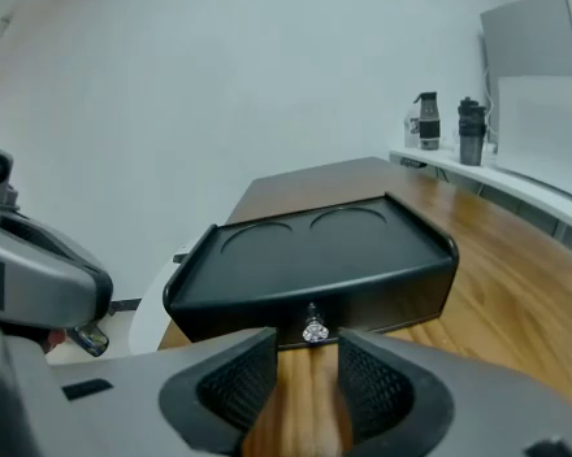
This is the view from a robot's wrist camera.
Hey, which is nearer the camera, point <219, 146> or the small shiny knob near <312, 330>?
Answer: Pretty sure it's the small shiny knob near <312, 330>.
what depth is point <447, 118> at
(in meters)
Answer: That's 0.737 m.
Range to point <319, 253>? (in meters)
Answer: Looks like 0.170 m.
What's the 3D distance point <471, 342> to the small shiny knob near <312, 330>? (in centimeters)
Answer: It's about 14.4 cm.
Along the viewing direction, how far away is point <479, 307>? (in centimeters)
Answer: 13.5 cm or so.
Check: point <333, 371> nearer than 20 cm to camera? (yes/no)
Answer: yes
